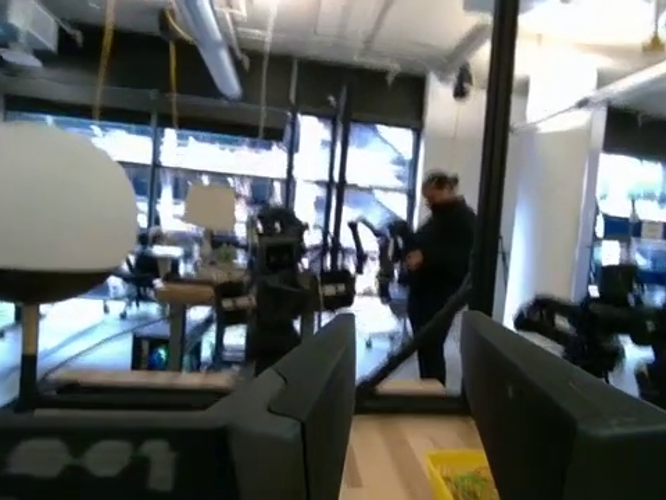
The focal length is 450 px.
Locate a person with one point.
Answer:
[441,285]

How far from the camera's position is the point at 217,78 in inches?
165.16

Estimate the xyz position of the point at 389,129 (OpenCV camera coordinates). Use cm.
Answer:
(58.2, -122.7, 458.3)

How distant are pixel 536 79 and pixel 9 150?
4.532 meters

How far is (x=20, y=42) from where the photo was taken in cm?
396.3

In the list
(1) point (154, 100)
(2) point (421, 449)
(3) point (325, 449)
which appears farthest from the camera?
(1) point (154, 100)

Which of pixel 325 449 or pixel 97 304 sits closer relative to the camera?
pixel 325 449

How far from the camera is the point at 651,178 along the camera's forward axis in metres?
4.394

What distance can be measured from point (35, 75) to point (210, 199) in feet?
10.533

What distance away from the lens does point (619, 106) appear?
437.2cm

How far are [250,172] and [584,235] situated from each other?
3.298 m

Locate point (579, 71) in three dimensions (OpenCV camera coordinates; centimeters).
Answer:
(226.9, -164.5, 394.8)

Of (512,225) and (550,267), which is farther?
(512,225)

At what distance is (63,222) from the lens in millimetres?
490

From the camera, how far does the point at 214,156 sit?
4429 mm

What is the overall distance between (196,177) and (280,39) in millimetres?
1513

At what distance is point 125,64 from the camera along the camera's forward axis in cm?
431.6

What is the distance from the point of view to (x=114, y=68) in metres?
4.309
